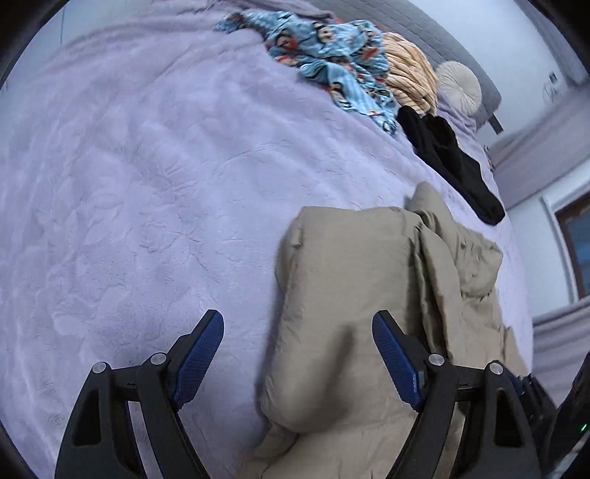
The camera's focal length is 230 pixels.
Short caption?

Robot gripper over clothes on a bed

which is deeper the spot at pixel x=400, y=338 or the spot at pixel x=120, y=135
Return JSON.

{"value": "spot at pixel x=120, y=135"}

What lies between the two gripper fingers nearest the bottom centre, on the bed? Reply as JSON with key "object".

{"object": "greyish-beige garment"}

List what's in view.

A bed with a pale purple sheet, a greyish-beige garment, a colourful patterned cloth, a yellowish striped cloth, a black cloth, a round white item, curtains and black gripper fingers with blue pads.

